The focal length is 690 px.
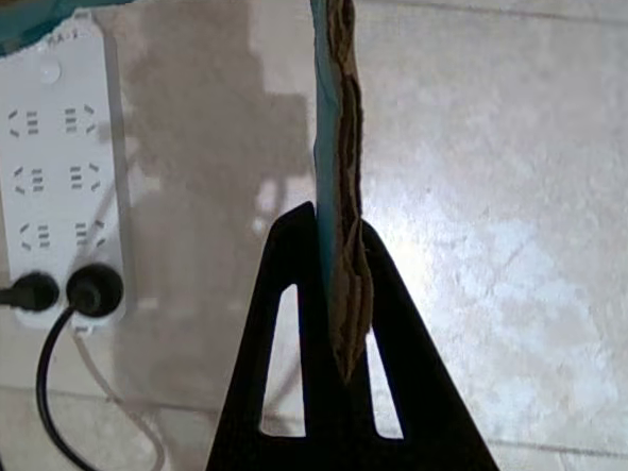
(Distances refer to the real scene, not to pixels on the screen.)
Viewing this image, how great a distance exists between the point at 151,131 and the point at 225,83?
6.7 centimetres

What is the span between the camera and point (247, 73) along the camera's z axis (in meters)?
0.52

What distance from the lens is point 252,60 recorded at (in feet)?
1.70

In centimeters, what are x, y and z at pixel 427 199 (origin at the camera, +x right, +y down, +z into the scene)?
(8.3, -2.7, 53.3)

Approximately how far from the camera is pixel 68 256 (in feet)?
1.62

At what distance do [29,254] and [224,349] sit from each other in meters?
0.17

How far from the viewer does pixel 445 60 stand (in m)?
0.52

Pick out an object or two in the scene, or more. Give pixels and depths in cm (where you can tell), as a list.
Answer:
- scrap (324, 113)
- power strip (61, 187): 49.1 cm

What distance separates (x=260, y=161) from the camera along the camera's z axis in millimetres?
526

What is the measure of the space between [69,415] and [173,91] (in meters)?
0.27

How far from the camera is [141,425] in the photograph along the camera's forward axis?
54.4 centimetres

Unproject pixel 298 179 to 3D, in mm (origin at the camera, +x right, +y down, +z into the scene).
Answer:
(-15, -43, 529)

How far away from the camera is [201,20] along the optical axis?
1.682 feet

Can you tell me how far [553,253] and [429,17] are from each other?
7.84 inches

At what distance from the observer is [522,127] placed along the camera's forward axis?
529 millimetres
